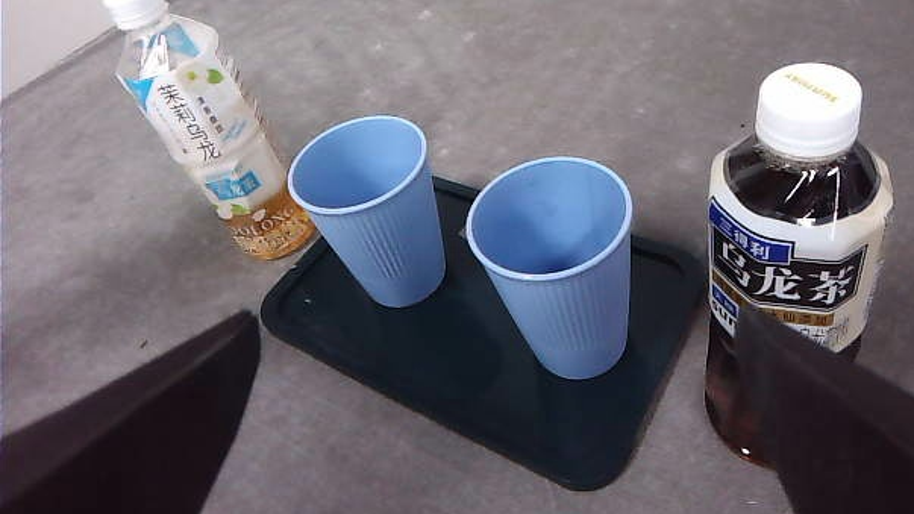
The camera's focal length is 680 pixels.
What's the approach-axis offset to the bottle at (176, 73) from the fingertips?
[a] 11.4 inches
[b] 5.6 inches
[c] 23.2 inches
a
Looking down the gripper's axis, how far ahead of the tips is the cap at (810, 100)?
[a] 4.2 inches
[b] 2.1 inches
a
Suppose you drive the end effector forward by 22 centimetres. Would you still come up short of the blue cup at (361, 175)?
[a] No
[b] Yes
b
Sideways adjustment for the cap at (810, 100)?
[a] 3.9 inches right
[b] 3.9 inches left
a
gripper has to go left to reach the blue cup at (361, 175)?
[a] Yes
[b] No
a
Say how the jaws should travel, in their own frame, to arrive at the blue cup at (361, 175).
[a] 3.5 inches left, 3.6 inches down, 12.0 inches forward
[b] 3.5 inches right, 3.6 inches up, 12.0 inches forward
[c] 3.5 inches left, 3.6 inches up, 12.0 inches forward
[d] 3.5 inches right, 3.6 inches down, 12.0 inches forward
a
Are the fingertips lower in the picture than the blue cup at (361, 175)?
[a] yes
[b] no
a
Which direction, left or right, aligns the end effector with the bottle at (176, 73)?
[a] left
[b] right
a
